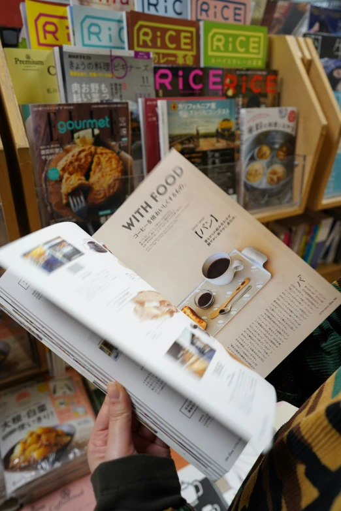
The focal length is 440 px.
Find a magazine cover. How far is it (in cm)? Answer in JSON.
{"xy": [81, 160], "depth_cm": 93.7}
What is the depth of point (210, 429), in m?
0.537
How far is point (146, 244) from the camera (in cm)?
69.7
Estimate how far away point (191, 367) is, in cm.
52.8
